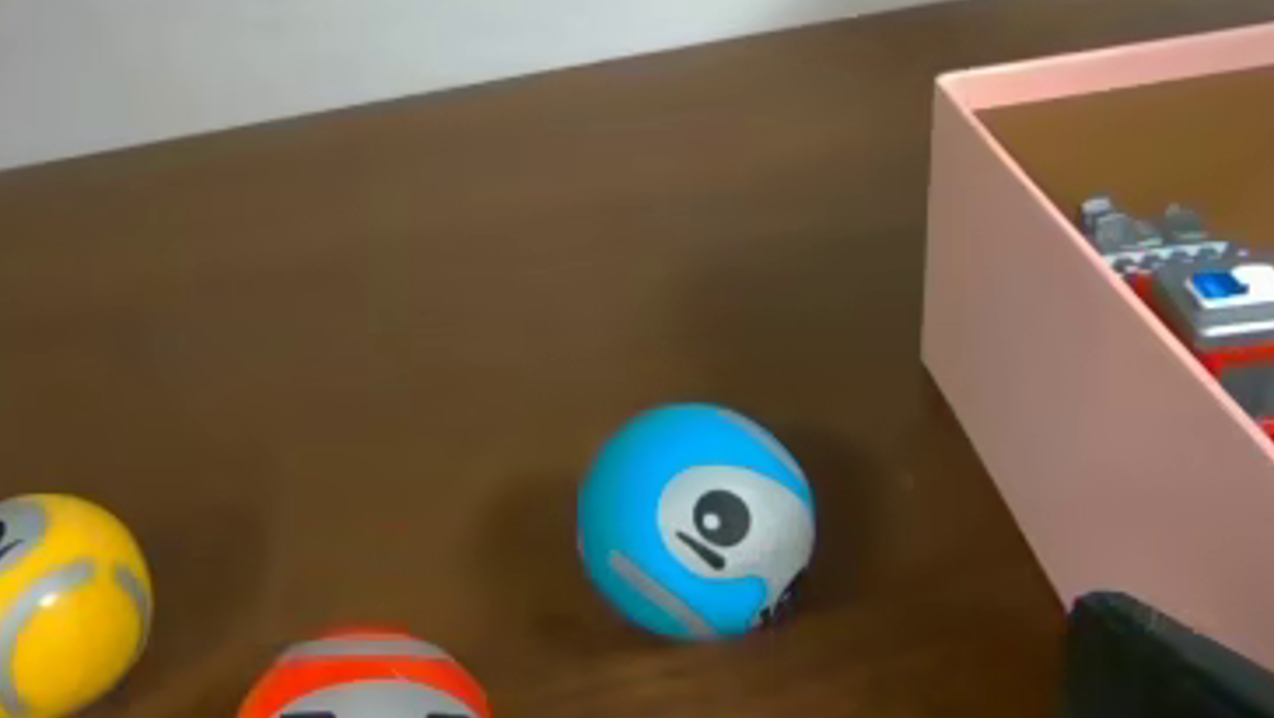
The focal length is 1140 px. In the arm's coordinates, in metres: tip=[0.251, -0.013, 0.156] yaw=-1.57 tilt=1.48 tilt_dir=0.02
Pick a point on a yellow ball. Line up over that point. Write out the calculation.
Yellow ball: at (36, 576)
Spot straight below the gripper: below the image
Error right in the image ≈ -0.137 m
Error up in the image ≈ 0.130 m
Image right, in the arm's axes = (cos(yaw), sin(yaw)) = (cos(-1.57), sin(-1.57)) = (0.001, -1.000)
Image up, in the arm's axes = (-sin(yaw), cos(yaw)) = (1.000, 0.001)
Move = error right × image right + error up × image up = -0.137 × (0.001, -1.000) + 0.130 × (1.000, 0.001) = (0.130, 0.137) m
New position = tip + move = (0.251, -0.013) + (0.130, 0.137) = (0.381, 0.124) m
Distance to move = √(0.130² + 0.137²) = 0.189 m
Lined up before the move (within 0.02 m)? 0.189 ≥ 0.02, so no
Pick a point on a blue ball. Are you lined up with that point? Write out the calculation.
Blue ball: at (698, 513)
Spot straight below the gripper: below the image
Error right in the image ≈ 0.024 m
Error up in the image ≈ 0.130 m
Image right, in the arm's axes = (cos(yaw), sin(yaw)) = (cos(-1.57), sin(-1.57)) = (0.001, -1.000)
Image up, in the arm's axes = (-sin(yaw), cos(yaw)) = (1.000, 0.001)
Move = error right × image right + error up × image up = 0.024 × (0.001, -1.000) + 0.130 × (1.000, 0.001) = (0.130, -0.024) m
New position = tip + move = (0.251, -0.013) + (0.130, -0.024) = (0.381, -0.037) m
Distance to move = √(0.130² + (-0.024)²) = 0.132 m
Lined up (within 0.02 m)? 0.132 ≥ 0.02, so no
